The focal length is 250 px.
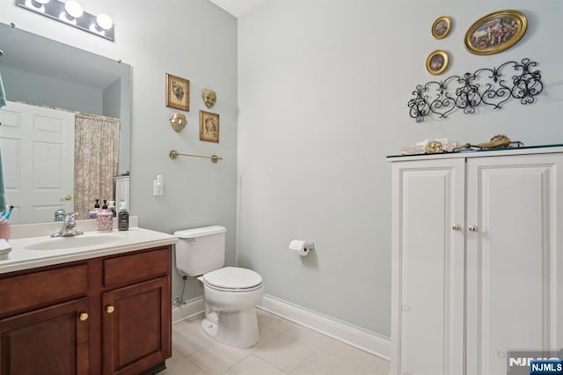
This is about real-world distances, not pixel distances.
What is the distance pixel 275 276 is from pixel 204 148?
4.54 feet

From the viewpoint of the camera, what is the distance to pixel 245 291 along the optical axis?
1.77 m

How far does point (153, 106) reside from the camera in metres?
2.04

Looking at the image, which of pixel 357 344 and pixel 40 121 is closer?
pixel 40 121

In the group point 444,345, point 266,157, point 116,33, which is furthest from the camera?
point 266,157

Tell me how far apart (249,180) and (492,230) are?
77.0 inches

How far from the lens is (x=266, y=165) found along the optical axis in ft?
8.04

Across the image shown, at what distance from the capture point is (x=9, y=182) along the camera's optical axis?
143 centimetres

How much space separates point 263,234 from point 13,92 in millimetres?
1971

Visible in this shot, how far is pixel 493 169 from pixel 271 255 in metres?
1.81

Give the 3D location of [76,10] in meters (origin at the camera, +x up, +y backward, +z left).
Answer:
(1.12, -1.60, 1.29)

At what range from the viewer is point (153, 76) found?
2039mm

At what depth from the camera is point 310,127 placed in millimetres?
2135

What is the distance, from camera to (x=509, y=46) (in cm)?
133

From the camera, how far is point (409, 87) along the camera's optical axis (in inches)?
65.6

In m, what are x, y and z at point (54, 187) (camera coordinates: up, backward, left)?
(0.00, -1.56, 1.40)

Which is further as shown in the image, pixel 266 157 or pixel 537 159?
pixel 266 157

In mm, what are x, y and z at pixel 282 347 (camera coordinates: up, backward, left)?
(-1165, -1849, -10)

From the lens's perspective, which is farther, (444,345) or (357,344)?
(357,344)

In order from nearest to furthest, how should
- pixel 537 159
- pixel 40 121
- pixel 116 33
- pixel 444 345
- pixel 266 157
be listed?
1. pixel 537 159
2. pixel 444 345
3. pixel 40 121
4. pixel 116 33
5. pixel 266 157

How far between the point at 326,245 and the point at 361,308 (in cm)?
51

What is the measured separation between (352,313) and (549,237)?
1.28 metres

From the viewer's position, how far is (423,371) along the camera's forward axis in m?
1.28
